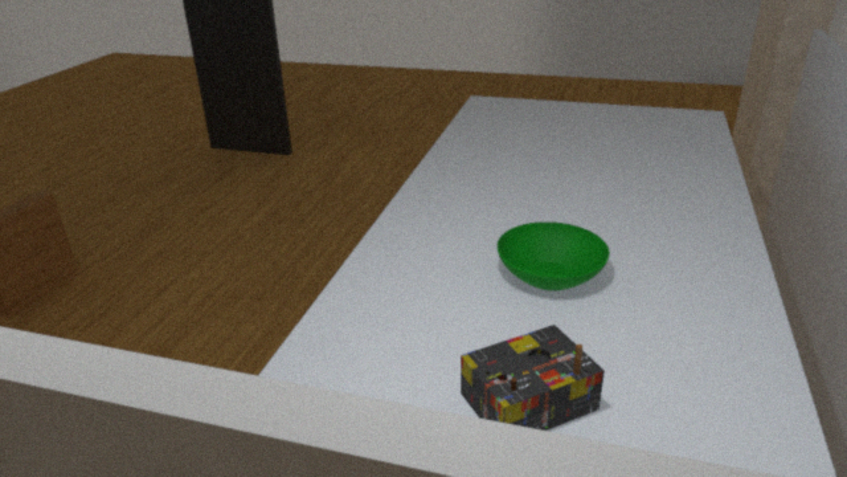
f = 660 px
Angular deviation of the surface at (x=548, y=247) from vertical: 47°
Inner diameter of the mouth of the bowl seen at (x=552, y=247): 0.17 m
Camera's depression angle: 29°
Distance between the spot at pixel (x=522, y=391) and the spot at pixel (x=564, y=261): 0.40 m
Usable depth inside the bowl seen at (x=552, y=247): 0.05 m
